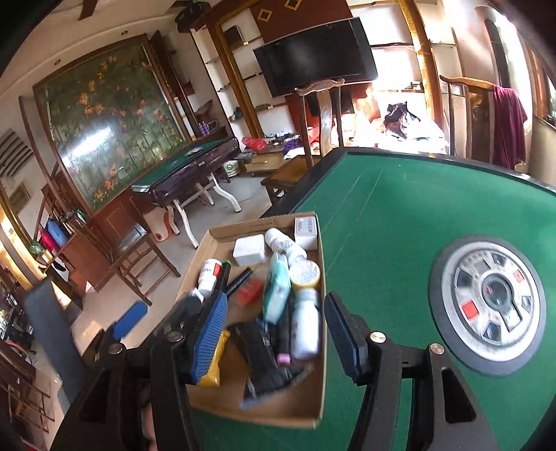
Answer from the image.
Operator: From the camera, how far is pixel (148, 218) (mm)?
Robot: Roughly 2150 mm
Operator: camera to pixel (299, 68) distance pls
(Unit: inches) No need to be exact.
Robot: Roughly 65 in
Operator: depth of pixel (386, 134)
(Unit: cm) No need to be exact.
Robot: Roughly 153 cm
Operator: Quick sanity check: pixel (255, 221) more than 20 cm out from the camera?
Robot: Yep
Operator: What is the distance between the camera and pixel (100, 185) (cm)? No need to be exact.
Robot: Roughly 197 cm
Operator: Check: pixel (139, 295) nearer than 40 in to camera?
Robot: Nope
